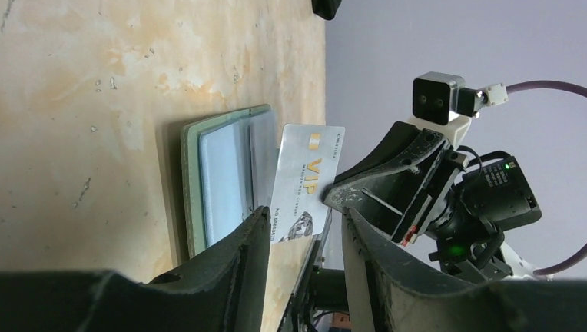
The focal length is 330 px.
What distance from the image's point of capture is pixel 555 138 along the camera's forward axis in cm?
63.8

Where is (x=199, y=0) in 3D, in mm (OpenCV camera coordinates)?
(-50, -89, 180)

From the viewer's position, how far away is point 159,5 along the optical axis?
147 millimetres

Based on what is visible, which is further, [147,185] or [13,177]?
[147,185]

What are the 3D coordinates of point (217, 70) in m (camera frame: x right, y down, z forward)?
(-0.046, -0.058, 0.203)

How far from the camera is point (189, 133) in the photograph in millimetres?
152

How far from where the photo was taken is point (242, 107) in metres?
0.24

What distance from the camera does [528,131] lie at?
0.65m

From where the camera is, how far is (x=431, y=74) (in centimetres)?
31.3

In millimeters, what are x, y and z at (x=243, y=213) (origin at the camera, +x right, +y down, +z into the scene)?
(-34, 32, 228)

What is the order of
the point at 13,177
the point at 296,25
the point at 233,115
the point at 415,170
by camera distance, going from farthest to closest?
the point at 296,25 → the point at 415,170 → the point at 233,115 → the point at 13,177

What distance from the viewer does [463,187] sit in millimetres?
330

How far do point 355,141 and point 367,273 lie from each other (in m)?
0.68

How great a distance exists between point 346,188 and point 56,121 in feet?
0.62

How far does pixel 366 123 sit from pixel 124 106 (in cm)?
64.2

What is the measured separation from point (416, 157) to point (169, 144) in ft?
0.65

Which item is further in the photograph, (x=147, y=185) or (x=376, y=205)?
(x=376, y=205)

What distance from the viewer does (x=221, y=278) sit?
70mm

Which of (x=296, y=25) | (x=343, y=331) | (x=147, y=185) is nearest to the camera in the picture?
(x=147, y=185)

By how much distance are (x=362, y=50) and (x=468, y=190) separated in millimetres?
444

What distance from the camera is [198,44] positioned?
0.18 meters

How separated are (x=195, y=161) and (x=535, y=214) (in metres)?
0.33

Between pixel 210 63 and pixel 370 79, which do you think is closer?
pixel 210 63
